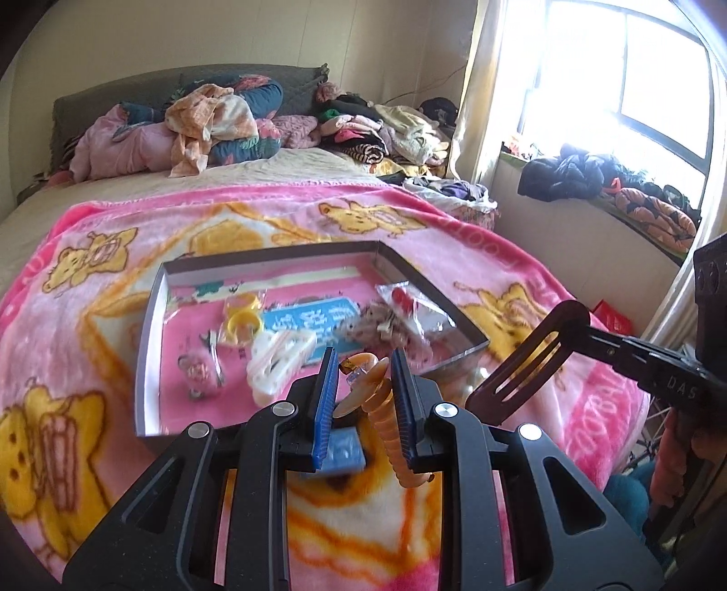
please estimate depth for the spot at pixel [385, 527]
5.4 inches
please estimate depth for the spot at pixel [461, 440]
2.6 inches
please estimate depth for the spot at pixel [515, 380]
6.2 inches
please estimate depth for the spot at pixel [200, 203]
20.6 inches
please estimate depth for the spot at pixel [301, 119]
58.7 inches
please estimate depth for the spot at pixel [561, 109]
56.8 inches
